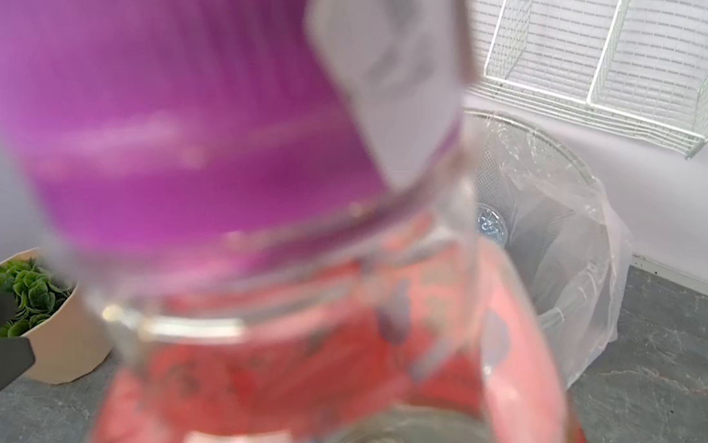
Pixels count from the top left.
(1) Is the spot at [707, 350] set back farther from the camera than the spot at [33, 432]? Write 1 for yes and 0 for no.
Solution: 0
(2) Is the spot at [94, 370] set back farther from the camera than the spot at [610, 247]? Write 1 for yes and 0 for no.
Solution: 1
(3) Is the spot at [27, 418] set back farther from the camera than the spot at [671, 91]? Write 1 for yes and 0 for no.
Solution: 1
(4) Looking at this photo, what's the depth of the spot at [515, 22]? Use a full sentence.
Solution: The camera sees the spot at [515, 22] at a depth of 54.5 cm.
